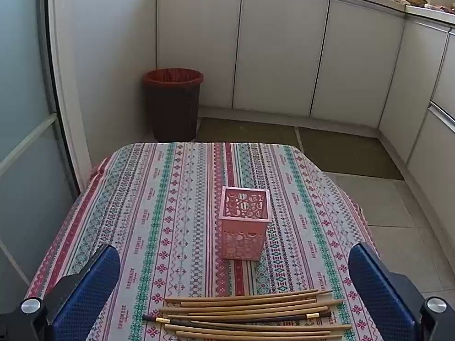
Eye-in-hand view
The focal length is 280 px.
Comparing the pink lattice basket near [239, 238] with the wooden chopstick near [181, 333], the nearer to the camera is the wooden chopstick.
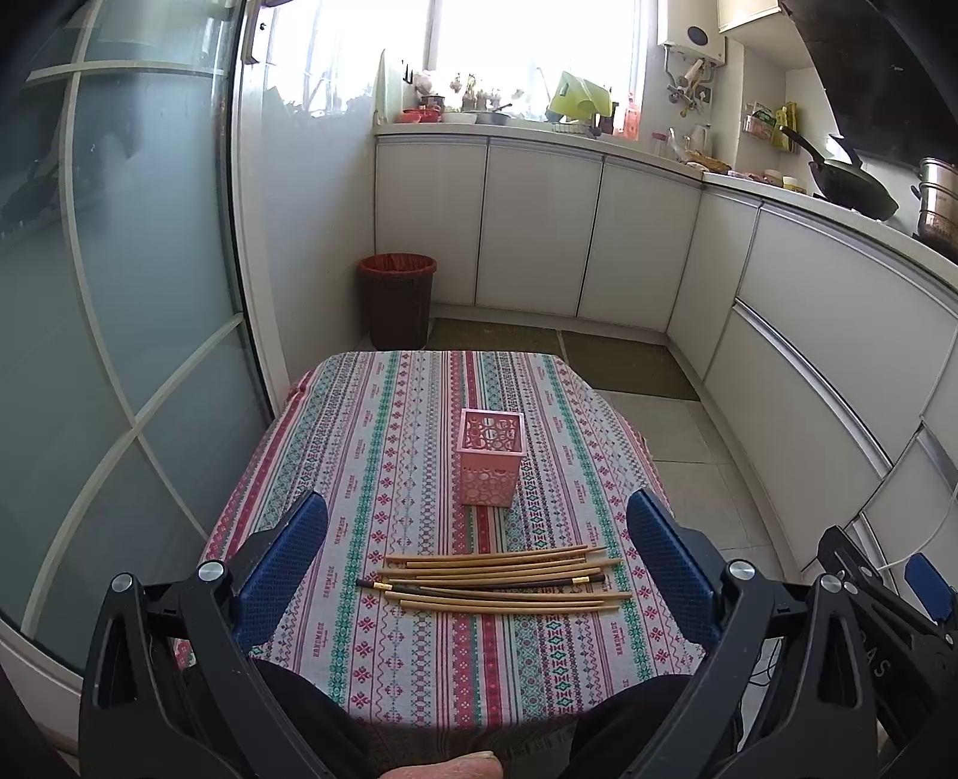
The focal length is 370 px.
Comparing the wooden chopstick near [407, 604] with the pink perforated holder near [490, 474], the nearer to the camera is the wooden chopstick.
